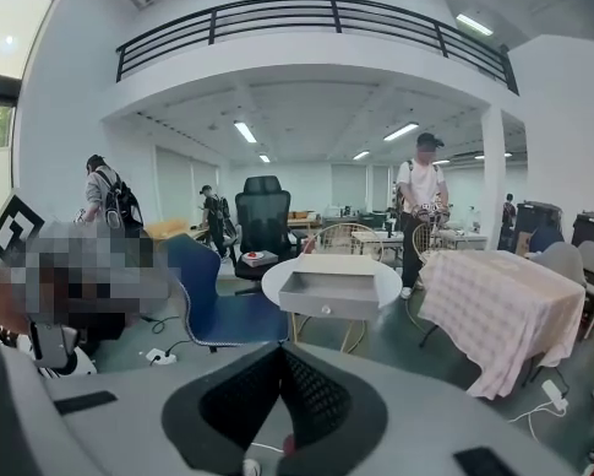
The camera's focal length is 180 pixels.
- Given 5 feet, is the point at (430,122) nearer the camera than that? Answer in JSON.
- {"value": false}
- Of the point at (420,149) and the point at (328,139), which one is farther from the camera? Answer in JSON.
- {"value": "point at (328,139)"}
- Compared with the point at (288,104), is the point at (304,178) farther from the camera? Answer in JSON.
- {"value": true}
